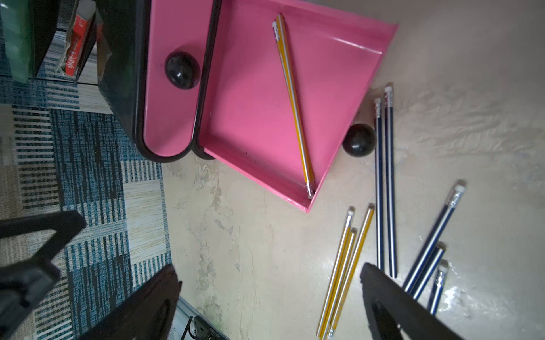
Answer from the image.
Q1. What depth would a depth sensor at the camera report for the black knob located at 182,70?
A1. 6.9 in

Q2. how far do my fingers have to go to hit the yellow pencil located at 279,24, each way
A2. right by 0.3 in / up by 5.0 in / forward by 7.5 in

Q3. how far left or right do the fingers have to go to be in line with the black knob located at 182,70
A3. left by 3.2 in

